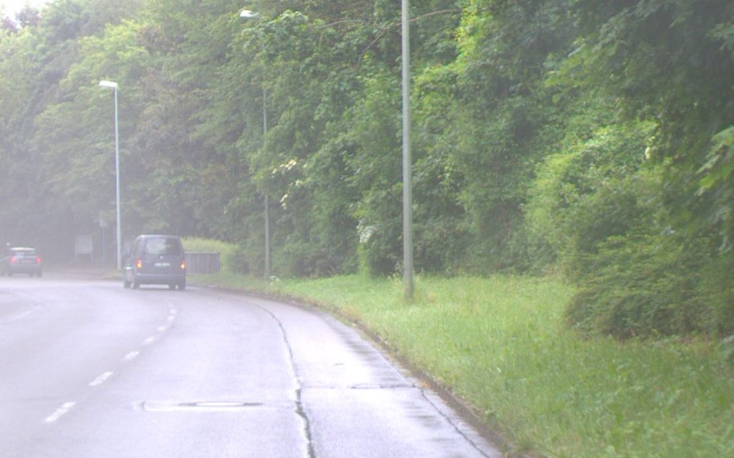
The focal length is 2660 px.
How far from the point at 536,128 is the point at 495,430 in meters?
39.2

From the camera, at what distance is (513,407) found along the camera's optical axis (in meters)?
20.2

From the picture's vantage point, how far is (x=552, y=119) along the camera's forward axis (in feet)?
192

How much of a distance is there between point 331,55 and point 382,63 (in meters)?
1.50

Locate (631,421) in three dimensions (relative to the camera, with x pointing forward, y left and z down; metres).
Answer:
(17.12, -1.70, 1.23)

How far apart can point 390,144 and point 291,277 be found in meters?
5.31

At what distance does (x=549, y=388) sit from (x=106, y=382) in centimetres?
728

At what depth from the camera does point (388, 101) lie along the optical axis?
6775 centimetres

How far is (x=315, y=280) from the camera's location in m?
73.0

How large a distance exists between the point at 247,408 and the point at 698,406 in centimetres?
634

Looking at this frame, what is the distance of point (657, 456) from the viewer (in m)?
14.7

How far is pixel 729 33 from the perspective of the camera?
1935 centimetres

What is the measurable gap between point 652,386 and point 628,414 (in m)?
1.07

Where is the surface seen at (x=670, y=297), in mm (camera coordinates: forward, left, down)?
(27857, -3176, 708)

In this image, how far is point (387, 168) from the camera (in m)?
67.8

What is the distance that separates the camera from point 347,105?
71967 mm

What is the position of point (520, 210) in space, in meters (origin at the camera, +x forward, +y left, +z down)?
(59.53, -3.43, -0.41)

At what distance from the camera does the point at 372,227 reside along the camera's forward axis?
78.4 m
